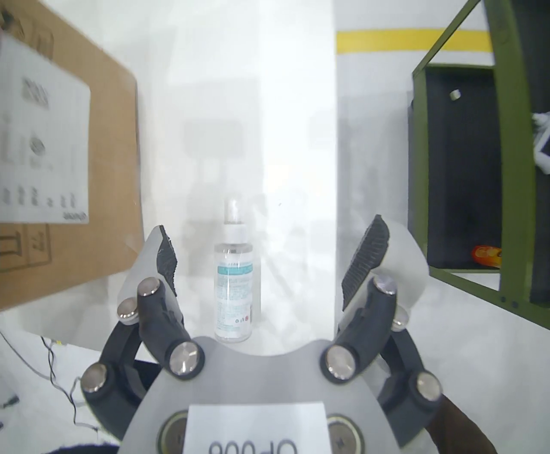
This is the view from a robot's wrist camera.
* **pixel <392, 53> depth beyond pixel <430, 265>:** 9.8 cm.
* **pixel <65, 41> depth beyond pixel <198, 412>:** 11.2 cm.
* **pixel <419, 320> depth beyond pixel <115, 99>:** 54.1 cm.
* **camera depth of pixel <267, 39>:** 21.9 cm.
